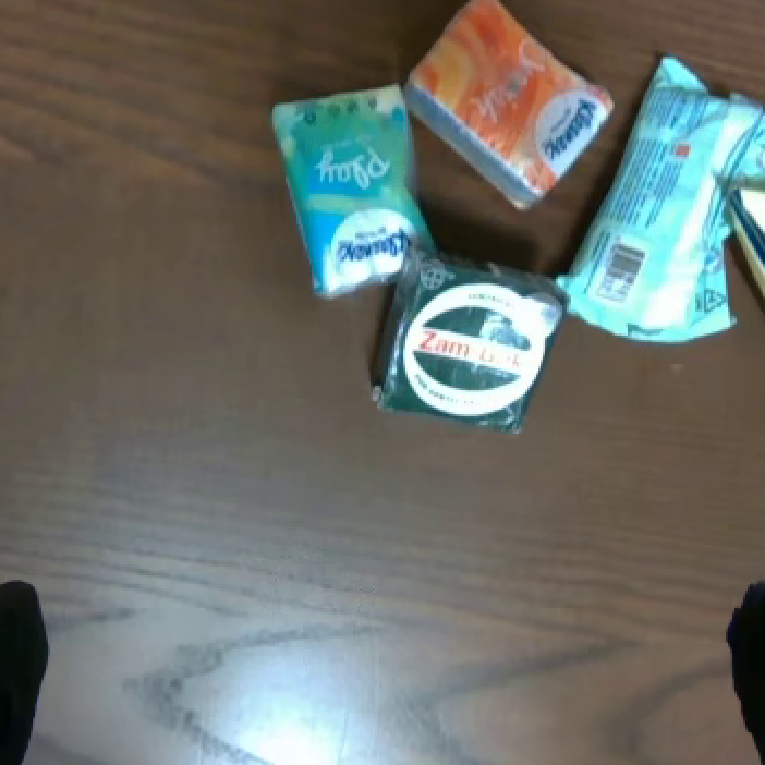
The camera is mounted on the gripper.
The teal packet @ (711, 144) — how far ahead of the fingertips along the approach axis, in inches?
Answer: 9.2 in
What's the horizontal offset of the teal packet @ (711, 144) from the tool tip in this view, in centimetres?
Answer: 13.6 cm to the right
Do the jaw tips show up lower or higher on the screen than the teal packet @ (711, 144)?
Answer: lower
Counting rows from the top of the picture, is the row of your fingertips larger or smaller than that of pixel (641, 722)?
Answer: smaller
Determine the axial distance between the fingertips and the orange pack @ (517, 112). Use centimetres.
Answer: 22.9 cm
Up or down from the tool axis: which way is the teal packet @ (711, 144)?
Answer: up
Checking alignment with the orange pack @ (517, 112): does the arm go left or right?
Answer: right
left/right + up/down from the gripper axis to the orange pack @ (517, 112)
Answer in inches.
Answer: 2.1 in to the right, then 1.6 in up
